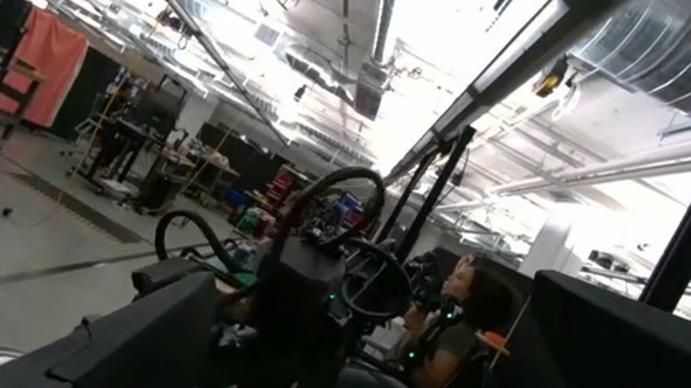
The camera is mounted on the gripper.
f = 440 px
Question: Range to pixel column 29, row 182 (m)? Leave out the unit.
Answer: 4.17

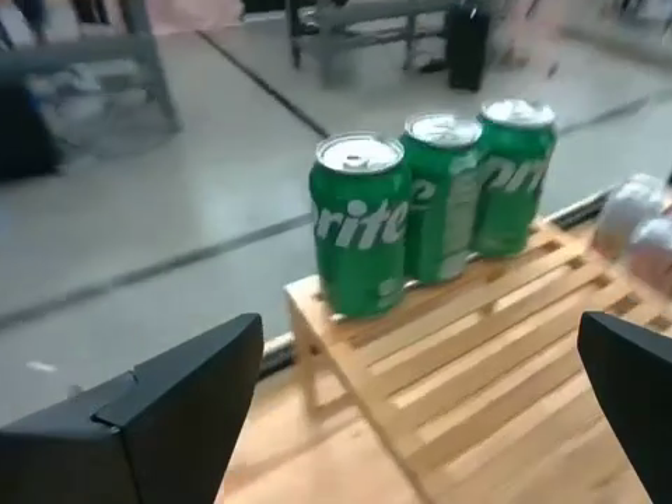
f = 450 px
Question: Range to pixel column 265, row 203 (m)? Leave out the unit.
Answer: 2.34

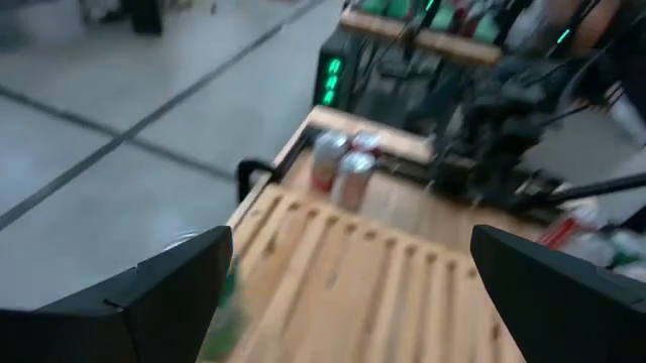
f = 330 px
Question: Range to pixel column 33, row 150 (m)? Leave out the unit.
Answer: 1.82

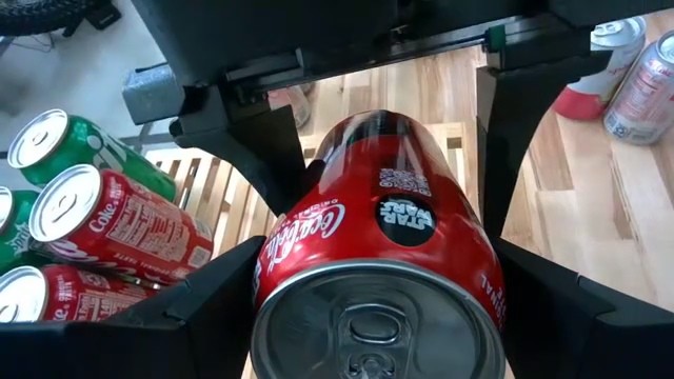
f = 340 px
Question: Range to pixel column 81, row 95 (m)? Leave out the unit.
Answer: 2.50

